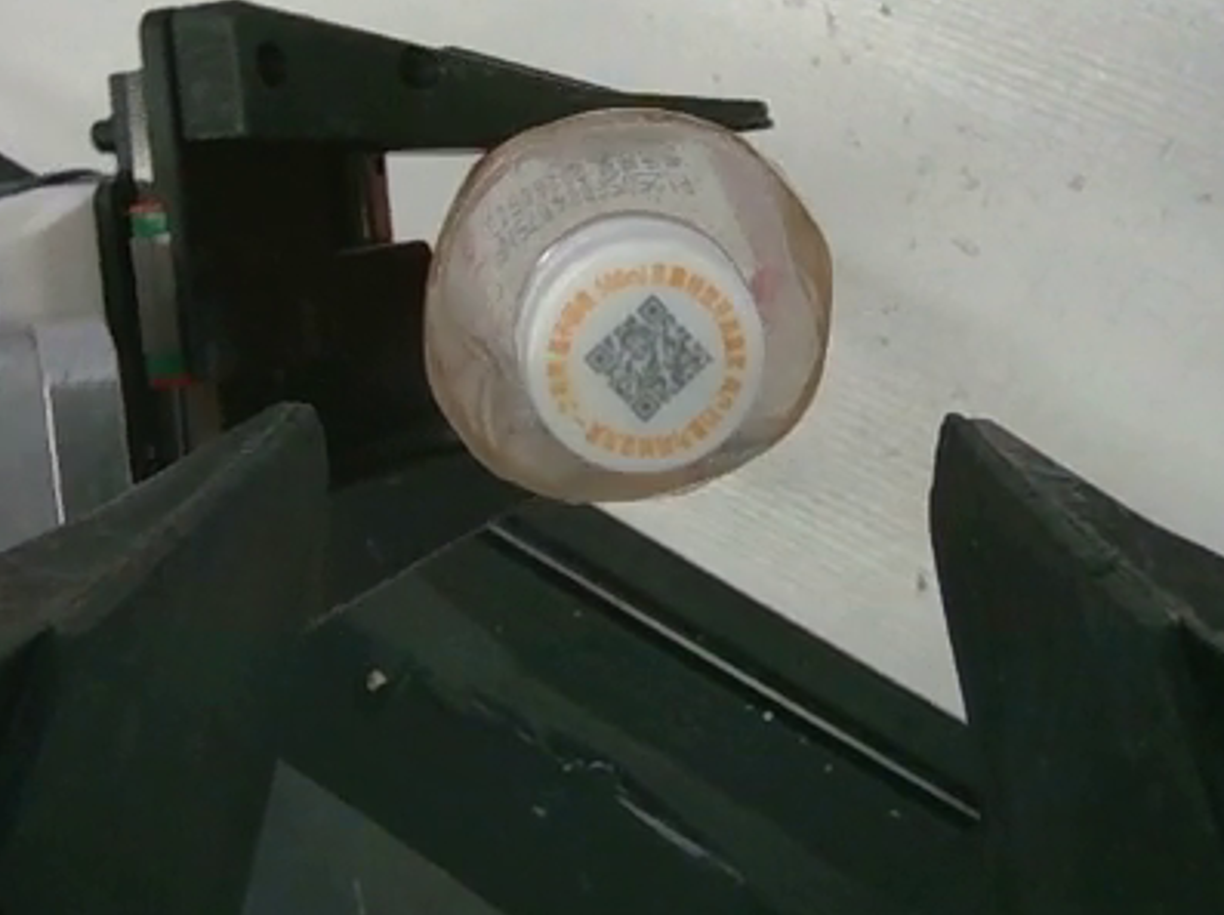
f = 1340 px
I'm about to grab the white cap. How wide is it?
0.03 m
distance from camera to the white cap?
0.16 m
